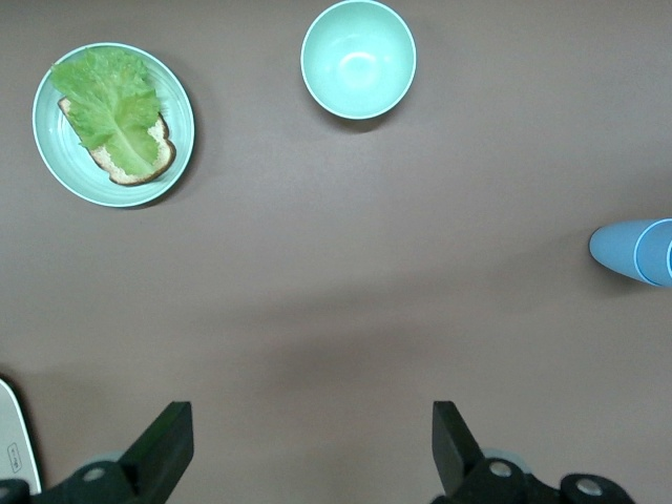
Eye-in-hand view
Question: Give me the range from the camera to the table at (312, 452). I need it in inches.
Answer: 23.2 inches.

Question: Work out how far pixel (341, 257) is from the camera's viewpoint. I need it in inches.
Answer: 21.8 inches.

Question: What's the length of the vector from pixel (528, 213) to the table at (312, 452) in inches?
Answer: 17.9 inches.

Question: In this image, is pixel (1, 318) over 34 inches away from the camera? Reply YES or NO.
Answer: NO.

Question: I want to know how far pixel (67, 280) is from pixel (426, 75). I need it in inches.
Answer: 21.9 inches.

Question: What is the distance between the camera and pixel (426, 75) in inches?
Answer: 20.6 inches.

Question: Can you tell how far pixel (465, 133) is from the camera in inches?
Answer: 21.0 inches.

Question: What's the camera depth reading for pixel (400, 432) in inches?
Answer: 23.1 inches.

